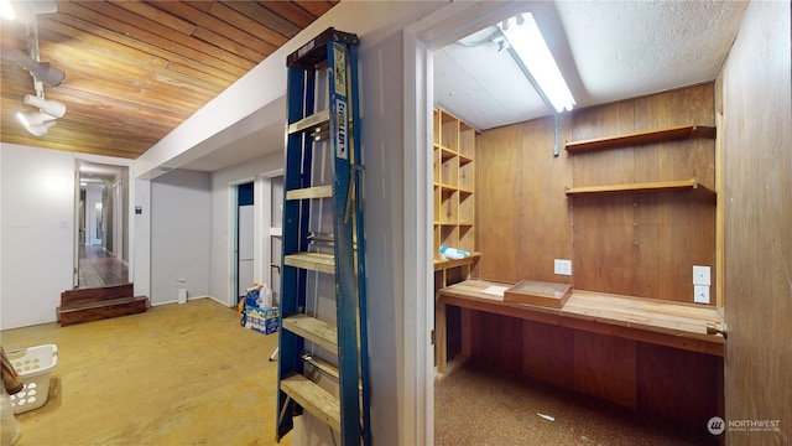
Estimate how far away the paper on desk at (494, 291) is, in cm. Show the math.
Edge pixels: (481, 291), (508, 288)
Real size: about 23.1 cm
Apparent size = sqrt((508 - 481)^2 + (291 - 288)^2) = 27 px
Focal length: about 280 px
Depth = focal length * real size / apparent size = 280 * 23.1 / 27 = 239.6 cm
